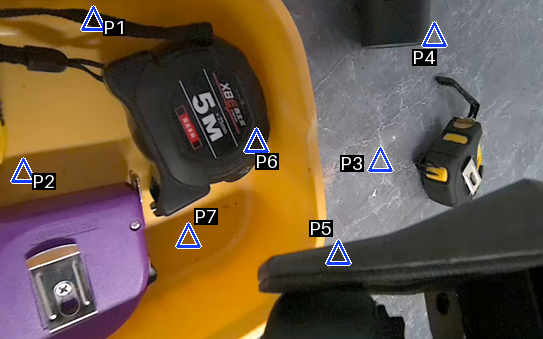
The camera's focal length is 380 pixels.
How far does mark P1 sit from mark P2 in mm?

74 mm.

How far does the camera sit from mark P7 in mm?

230 mm.

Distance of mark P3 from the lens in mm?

308 mm.

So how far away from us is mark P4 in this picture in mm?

324 mm.

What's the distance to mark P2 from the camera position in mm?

187 mm.

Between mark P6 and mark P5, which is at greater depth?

Mark P6.

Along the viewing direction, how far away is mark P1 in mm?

171 mm.

